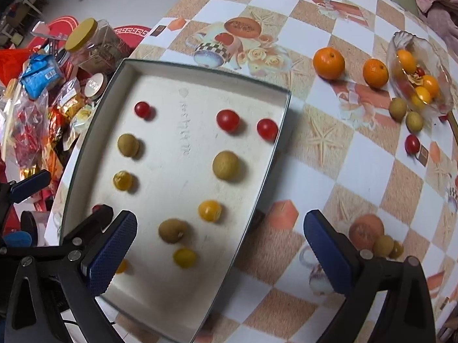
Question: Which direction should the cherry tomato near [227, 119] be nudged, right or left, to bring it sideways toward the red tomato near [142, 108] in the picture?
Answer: Left

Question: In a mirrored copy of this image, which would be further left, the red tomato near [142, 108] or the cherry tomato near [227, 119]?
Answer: The cherry tomato

